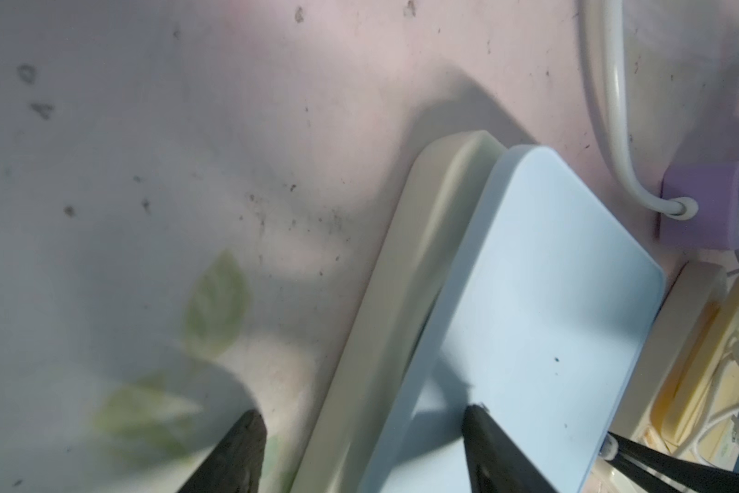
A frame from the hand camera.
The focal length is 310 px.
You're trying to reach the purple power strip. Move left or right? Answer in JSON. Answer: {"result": "right"}
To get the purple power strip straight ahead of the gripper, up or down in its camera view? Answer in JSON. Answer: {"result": "up"}
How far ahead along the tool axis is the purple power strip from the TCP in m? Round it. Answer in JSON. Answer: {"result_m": 0.10}
